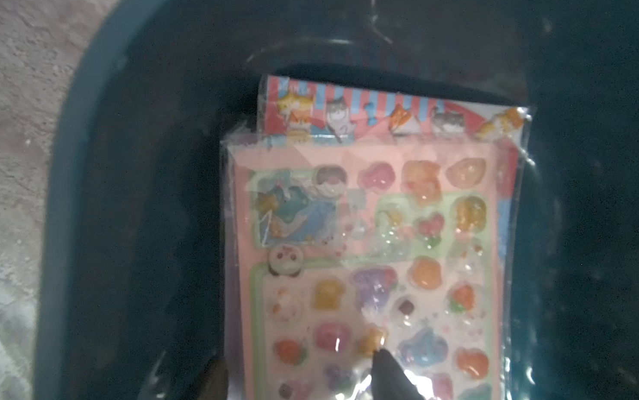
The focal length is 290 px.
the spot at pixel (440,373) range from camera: 10.5cm
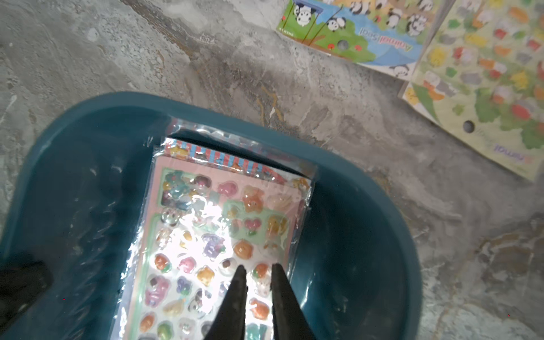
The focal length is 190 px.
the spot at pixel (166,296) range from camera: 11.3cm
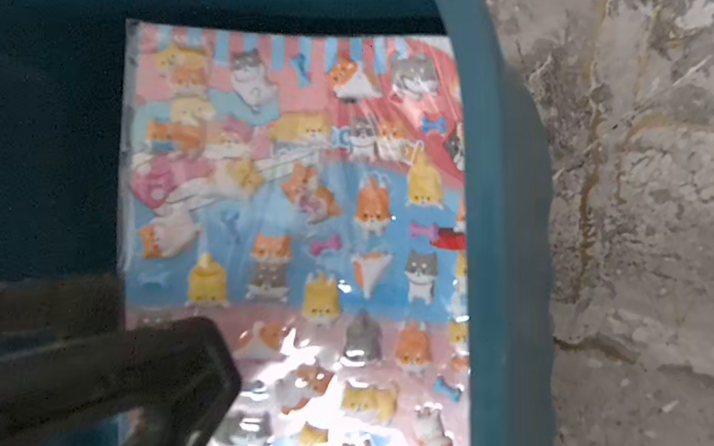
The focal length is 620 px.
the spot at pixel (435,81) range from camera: 14.1cm
